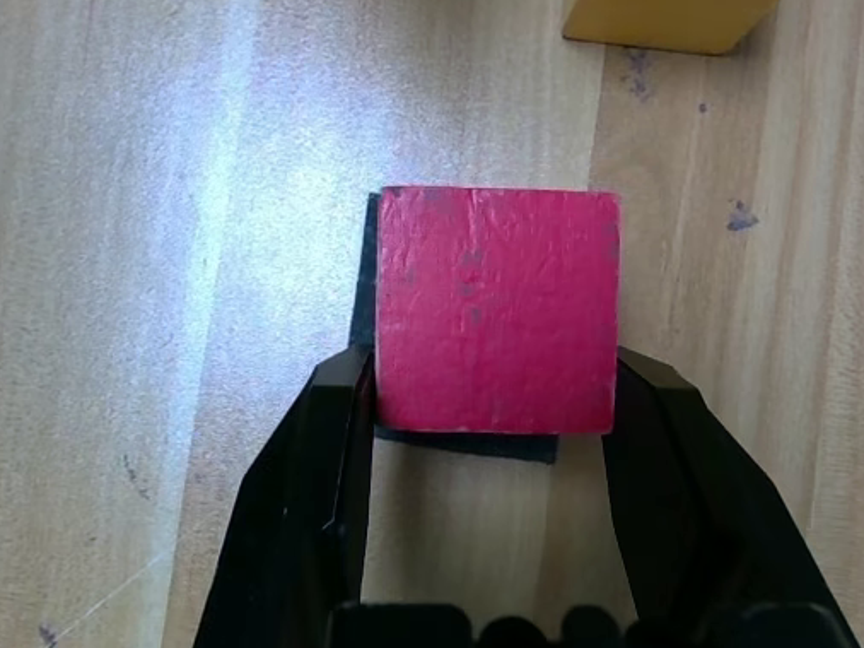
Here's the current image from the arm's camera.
Q: Is the breadth of the red block smaller than 3 centimeters? Yes or no?
A: no
Q: Checking: how far is the red block from my camera right now? [centimeters]
A: approx. 12 centimeters
